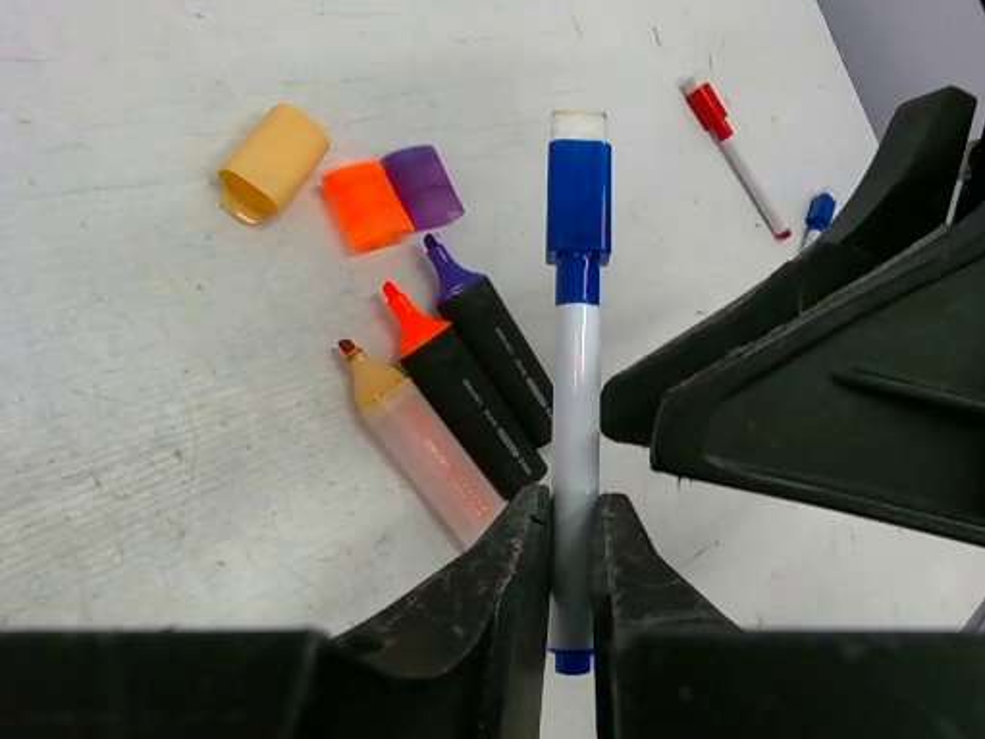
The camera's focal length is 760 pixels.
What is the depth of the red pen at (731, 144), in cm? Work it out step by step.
Physical span: about 11.1 cm
Opposite edges: (691, 80), (789, 237)
Span in pixels = sqrt((789 - 691)^2 + (237 - 80)^2) = 185 px
Distance = focal length * physical span / span in pixels = 760 * 11.1 / 185 = 45.6 cm
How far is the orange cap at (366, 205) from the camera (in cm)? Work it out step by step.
Physical span: about 3.2 cm
Opposite edges: (347, 167), (385, 243)
Span in pixels = sqrt((385 - 347)^2 + (243 - 167)^2) = 85 px
Distance = focal length * physical span / span in pixels = 760 * 3.2 / 85 = 28.6 cm
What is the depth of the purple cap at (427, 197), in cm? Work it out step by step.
Physical span: about 3.4 cm
Opposite edges: (405, 149), (441, 226)
Span in pixels = sqrt((441 - 405)^2 + (226 - 149)^2) = 85 px
Distance = focal length * physical span / span in pixels = 760 * 3.4 / 85 = 30.4 cm
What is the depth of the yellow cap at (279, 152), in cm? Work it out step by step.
Physical span: about 4.5 cm
Opposite edges: (232, 212), (308, 117)
Span in pixels = sqrt((308 - 232)^2 + (212 - 117)^2) = 122 px
Distance = focal length * physical span / span in pixels = 760 * 4.5 / 122 = 28.0 cm
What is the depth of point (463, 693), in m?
0.06
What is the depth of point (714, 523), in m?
0.39
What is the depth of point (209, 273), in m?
0.27
